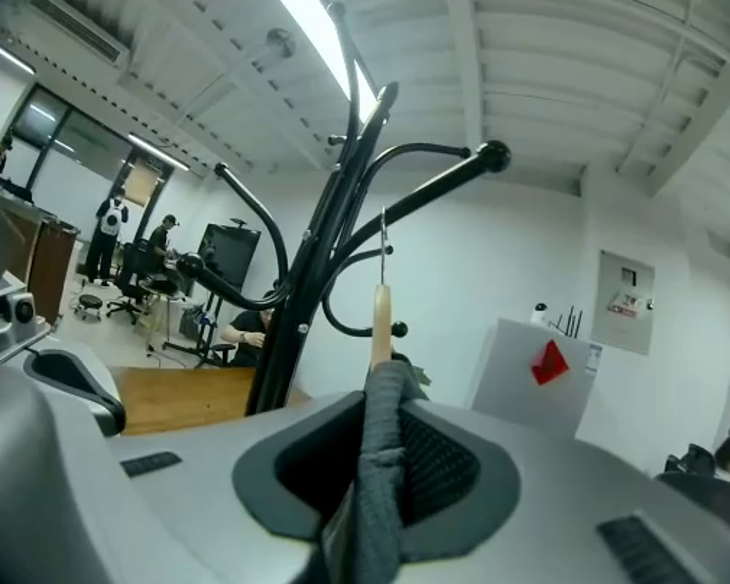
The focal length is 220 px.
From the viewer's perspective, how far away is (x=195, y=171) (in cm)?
349.8

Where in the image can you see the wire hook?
[383,243]

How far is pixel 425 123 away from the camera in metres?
1.445

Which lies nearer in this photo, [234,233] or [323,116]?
[323,116]

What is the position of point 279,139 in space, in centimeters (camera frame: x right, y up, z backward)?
(-107.9, 186.6, -227.4)

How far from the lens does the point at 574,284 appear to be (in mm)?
1120

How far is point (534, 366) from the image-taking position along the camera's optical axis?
752 mm

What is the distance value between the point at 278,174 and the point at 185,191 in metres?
2.579

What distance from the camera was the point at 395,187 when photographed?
189.9 centimetres

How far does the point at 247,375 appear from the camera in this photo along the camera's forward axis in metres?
1.280

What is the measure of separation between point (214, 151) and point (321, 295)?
3.978 metres

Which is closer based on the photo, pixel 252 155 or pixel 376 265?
pixel 376 265

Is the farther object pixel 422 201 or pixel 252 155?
pixel 252 155

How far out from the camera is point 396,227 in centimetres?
179.8

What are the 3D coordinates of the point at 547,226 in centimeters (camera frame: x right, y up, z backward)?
(134.3, 48.2, -126.9)

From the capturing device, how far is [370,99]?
3.268ft

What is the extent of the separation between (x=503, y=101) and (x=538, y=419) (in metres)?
1.835

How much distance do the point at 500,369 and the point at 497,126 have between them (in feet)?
5.386
